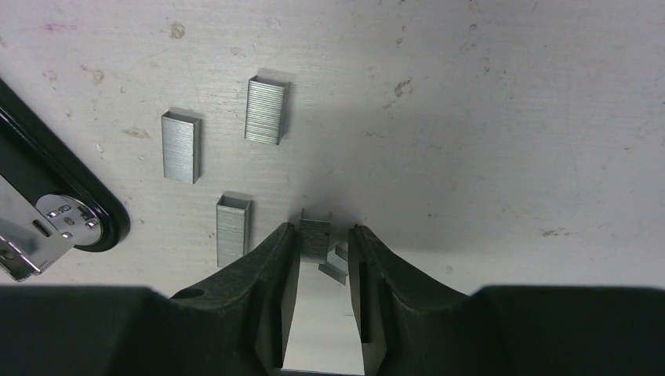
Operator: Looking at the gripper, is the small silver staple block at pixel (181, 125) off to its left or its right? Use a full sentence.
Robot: Relative to the end effector, the small silver staple block at pixel (181, 125) falls on the left.
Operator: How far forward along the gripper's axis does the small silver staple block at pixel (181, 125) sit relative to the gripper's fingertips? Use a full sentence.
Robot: The approach depth from the fingertips to the small silver staple block at pixel (181, 125) is about 15 millimetres.
